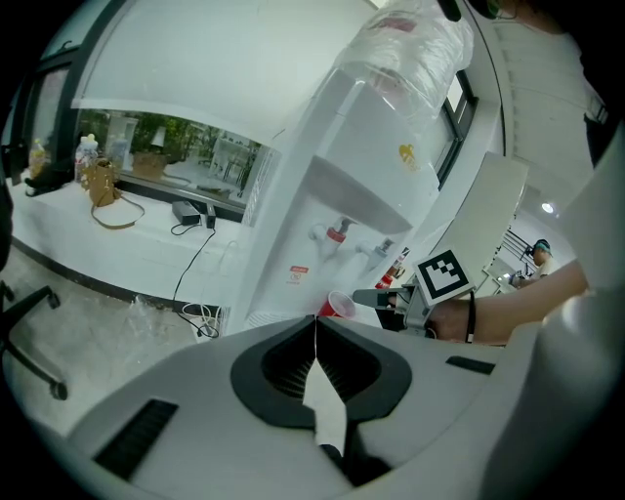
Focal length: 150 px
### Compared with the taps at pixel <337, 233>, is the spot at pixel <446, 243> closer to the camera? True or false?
False

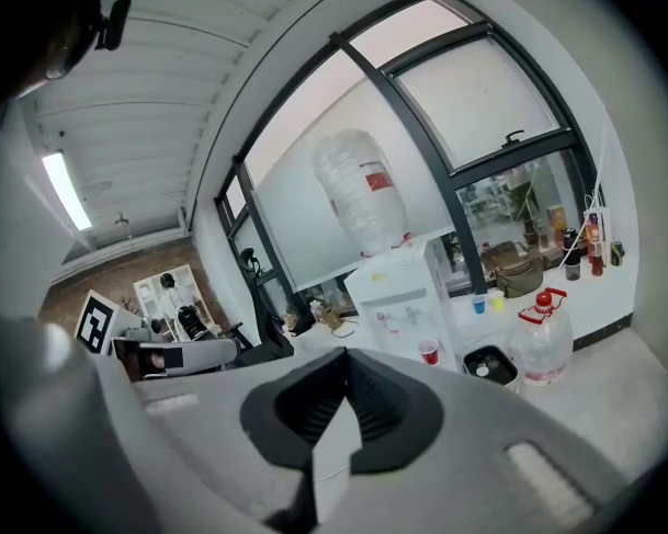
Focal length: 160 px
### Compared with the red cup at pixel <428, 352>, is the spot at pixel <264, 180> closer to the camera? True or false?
False

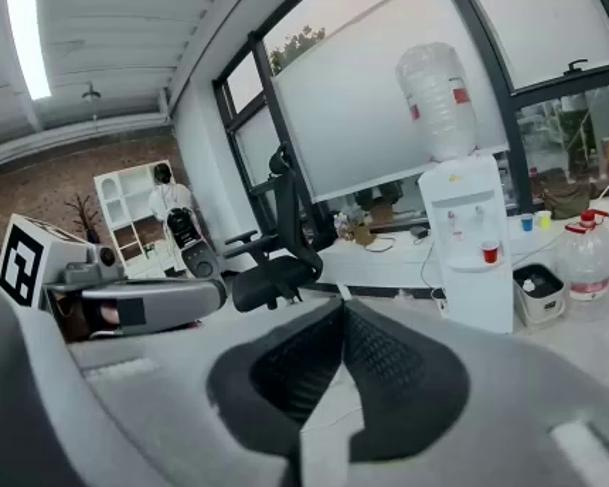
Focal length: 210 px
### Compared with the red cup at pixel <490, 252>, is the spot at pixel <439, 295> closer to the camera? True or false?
False

